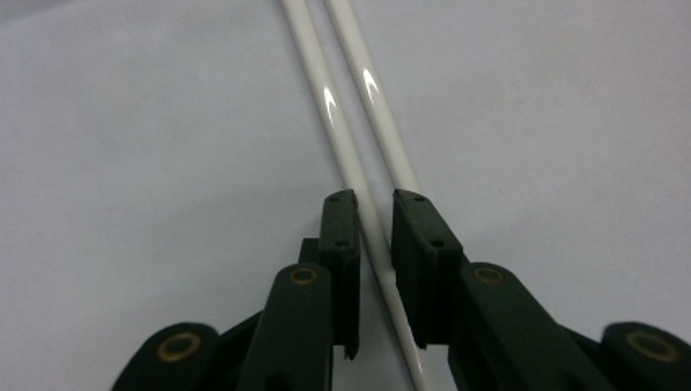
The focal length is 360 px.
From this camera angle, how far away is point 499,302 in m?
0.06

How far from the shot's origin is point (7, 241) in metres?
0.10

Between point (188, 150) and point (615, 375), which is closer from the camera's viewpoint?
point (615, 375)

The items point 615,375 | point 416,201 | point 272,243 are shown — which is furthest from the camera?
point 272,243

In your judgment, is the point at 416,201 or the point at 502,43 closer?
the point at 416,201

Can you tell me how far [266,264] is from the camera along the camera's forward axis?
10.9 centimetres

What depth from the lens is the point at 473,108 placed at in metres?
0.12

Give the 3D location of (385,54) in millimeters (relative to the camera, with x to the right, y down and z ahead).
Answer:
(13, -47, 116)

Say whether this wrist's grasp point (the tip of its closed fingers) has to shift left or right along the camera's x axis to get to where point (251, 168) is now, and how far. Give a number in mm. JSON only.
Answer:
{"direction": "left", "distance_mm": 39}

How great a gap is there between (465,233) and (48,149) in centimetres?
13.2

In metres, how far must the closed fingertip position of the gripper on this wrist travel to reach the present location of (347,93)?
0.04

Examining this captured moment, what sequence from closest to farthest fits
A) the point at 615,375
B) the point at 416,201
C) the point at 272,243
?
the point at 615,375 < the point at 416,201 < the point at 272,243

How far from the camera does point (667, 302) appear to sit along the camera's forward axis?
11.7cm

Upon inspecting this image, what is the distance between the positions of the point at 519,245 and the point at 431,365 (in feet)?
0.16

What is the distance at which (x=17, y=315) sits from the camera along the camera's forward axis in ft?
0.34

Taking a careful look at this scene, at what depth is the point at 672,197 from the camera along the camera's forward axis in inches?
4.71

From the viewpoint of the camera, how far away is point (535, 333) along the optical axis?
54 millimetres

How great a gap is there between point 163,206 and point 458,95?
10.1 centimetres

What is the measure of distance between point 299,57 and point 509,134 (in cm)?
7.4

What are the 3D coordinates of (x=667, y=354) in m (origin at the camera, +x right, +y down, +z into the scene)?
(0.047, 0.023, 0.052)

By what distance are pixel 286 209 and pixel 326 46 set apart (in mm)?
55

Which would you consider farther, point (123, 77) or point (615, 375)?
point (123, 77)

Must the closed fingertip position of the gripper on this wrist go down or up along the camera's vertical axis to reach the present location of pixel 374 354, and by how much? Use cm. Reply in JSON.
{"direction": "down", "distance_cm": 4.1}

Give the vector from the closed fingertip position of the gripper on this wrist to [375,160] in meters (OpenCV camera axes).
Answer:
(0.000, -0.019, 0.000)

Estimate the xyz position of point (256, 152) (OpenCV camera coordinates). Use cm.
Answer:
(-2.8, -1.4, 11.1)

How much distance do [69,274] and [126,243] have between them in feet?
0.06

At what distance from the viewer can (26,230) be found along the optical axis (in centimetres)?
10.4
